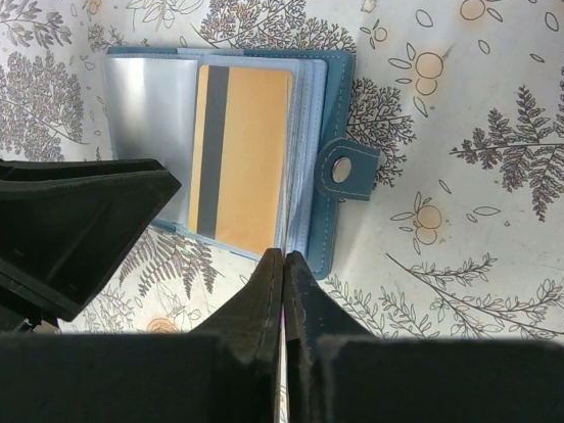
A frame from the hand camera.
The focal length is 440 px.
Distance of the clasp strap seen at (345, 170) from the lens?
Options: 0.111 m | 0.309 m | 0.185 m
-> 0.185 m
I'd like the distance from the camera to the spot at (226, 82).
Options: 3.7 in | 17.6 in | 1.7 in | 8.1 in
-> 8.1 in
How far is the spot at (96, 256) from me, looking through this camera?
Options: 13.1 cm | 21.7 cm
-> 21.7 cm
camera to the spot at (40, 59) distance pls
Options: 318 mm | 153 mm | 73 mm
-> 318 mm
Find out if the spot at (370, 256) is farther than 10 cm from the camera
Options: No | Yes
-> Yes
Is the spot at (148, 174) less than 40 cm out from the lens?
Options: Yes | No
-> Yes
